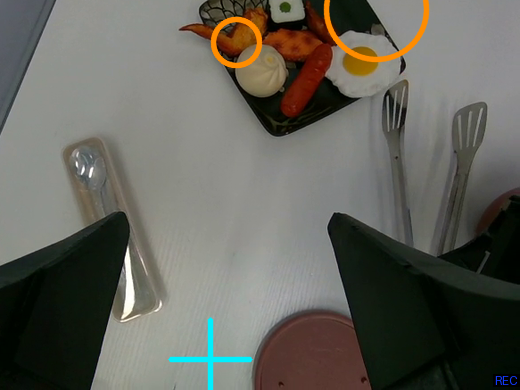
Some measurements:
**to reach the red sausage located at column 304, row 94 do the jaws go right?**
Yes.

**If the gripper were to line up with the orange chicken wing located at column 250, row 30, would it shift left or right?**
Right.

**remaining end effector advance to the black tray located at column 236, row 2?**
359 mm.

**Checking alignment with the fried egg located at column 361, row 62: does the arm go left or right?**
Right.

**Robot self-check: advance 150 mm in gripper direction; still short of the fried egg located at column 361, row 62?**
Yes.

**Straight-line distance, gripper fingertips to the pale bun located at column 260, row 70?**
267 mm.

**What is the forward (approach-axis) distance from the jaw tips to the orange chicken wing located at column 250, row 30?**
316 mm.

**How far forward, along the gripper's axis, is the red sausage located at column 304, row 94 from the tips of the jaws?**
243 mm.

